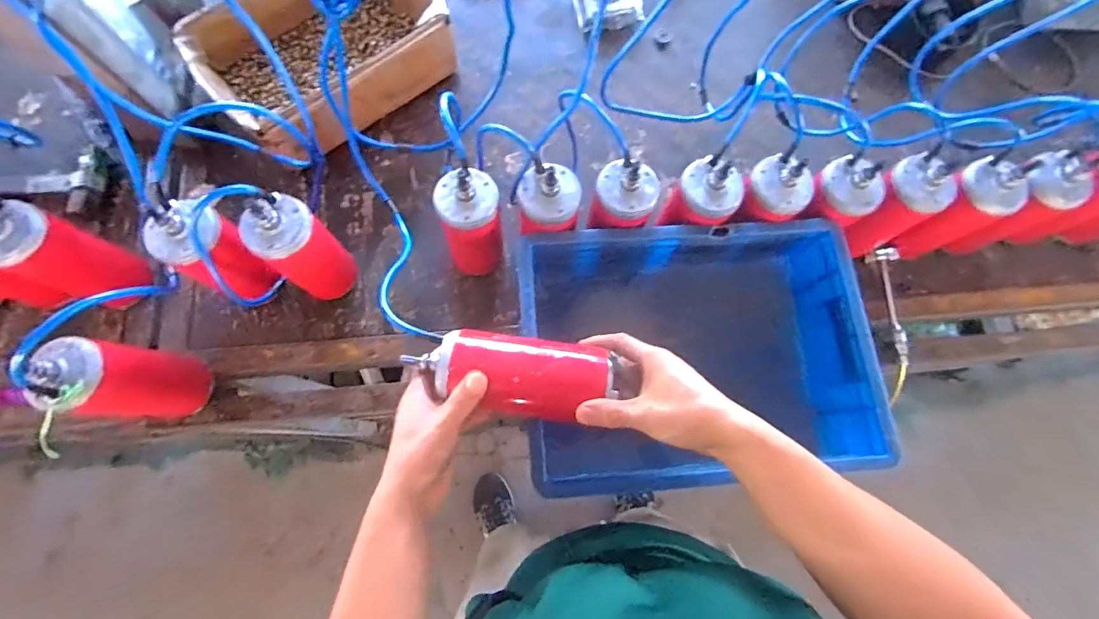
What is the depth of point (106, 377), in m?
0.524
